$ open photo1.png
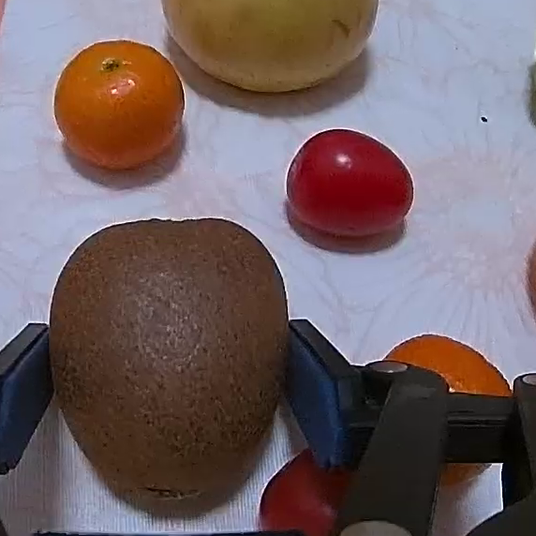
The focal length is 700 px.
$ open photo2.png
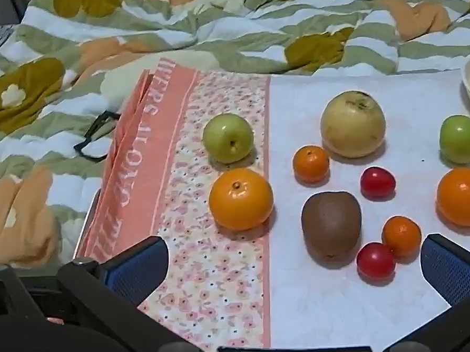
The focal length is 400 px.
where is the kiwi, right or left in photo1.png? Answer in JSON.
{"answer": "left"}
